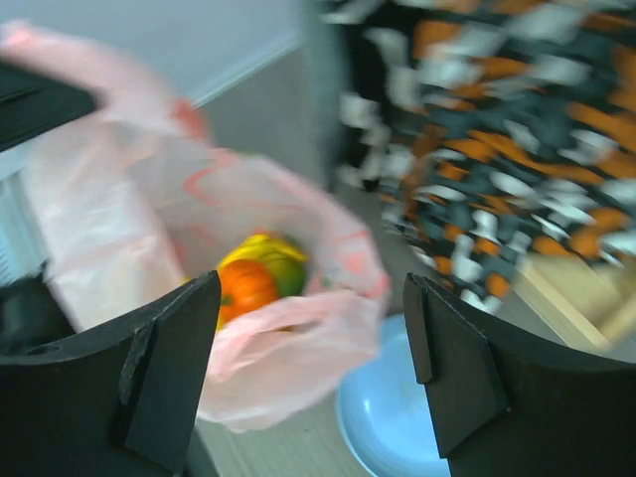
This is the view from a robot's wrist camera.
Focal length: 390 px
the blue plate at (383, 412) lateral position vs fingertips	right 3.1 inches
gripper approach distance the blue plate	2.1 inches
